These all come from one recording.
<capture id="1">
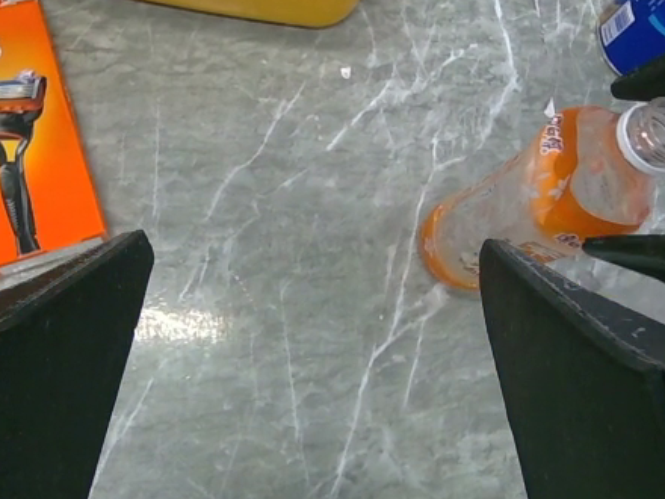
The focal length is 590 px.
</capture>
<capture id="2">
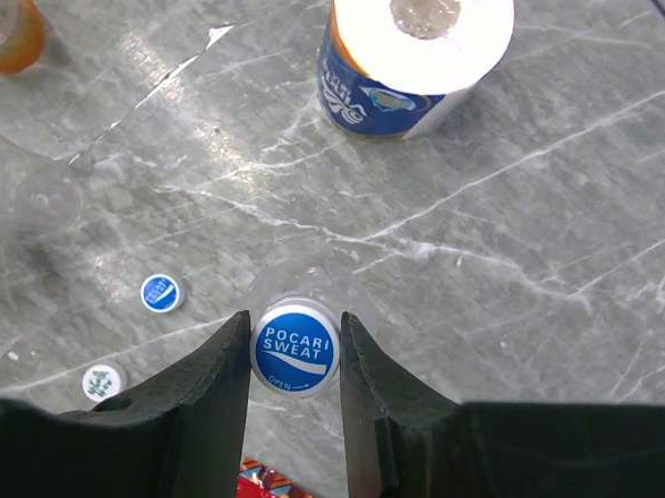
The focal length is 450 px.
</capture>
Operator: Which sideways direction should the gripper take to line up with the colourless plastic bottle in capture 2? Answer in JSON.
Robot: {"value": "left"}
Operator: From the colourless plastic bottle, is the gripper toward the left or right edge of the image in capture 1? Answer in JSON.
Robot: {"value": "left"}
